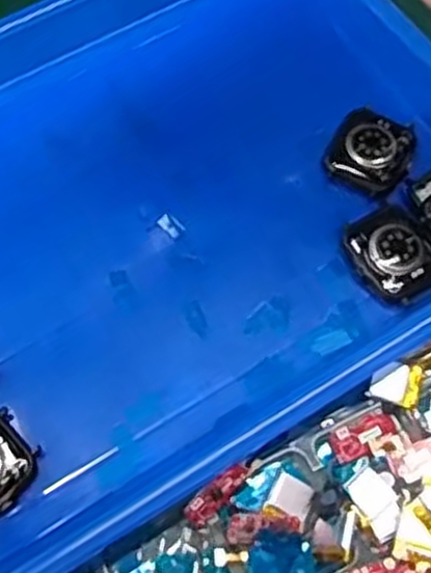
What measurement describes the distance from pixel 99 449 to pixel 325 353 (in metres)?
0.11

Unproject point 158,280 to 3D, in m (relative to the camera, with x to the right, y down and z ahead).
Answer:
(-0.026, -0.003, 0.370)

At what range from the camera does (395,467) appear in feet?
1.16

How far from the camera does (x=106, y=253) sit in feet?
1.23

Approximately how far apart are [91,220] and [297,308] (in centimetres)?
10.5

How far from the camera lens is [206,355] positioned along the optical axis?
1.177 ft

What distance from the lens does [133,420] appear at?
0.35 m

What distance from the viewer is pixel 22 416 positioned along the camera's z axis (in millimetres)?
340

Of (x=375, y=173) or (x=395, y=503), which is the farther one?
(x=375, y=173)

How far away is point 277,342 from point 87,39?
0.19 metres

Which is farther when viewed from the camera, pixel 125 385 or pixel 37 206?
pixel 37 206

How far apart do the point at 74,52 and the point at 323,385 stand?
8.35 inches

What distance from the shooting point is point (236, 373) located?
1.173 ft

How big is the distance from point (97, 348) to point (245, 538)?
100mm

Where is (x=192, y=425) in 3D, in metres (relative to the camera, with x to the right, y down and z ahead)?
(-0.010, 0.059, 0.349)

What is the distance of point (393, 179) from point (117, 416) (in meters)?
0.17

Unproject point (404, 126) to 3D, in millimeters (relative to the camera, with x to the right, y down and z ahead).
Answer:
(92, -78, 404)

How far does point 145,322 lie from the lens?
36.2 centimetres

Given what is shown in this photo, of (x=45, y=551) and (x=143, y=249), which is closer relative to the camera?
(x=45, y=551)

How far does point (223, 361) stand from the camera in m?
0.36

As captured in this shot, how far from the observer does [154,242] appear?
37.8 centimetres
